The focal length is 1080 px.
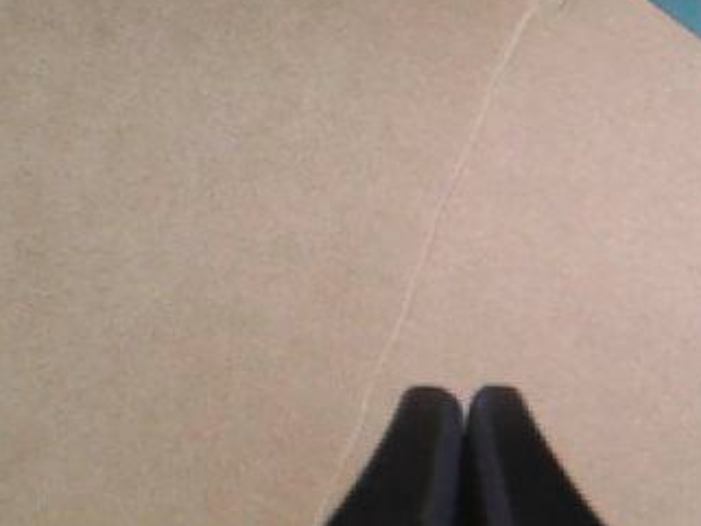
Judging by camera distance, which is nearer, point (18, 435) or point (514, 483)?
point (514, 483)

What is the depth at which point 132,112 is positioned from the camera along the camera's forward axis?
26.1 cm

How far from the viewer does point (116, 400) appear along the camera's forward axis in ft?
0.831

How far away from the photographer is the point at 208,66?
0.259 metres

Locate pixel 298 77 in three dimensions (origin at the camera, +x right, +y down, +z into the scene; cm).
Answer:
(-1.3, -4.4, 25.6)

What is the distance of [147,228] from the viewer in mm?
257

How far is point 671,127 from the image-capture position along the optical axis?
0.797 feet

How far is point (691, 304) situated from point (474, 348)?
0.050m

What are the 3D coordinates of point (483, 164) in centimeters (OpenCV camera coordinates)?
(3.1, -2.3, 24.8)

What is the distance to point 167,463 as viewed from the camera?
25.0 centimetres

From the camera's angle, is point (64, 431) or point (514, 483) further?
point (64, 431)

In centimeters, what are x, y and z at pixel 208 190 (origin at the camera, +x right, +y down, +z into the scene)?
(-3.3, -1.7, 25.6)

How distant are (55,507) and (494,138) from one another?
0.421ft

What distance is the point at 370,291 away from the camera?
0.248 metres

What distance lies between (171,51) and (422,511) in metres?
0.190

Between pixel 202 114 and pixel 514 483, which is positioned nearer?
pixel 514 483

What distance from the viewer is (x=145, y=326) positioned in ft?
0.835

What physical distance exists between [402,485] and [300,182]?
16.2cm

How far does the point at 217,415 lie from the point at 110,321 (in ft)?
0.109

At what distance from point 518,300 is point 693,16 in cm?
7.9

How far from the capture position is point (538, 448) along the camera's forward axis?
103 millimetres
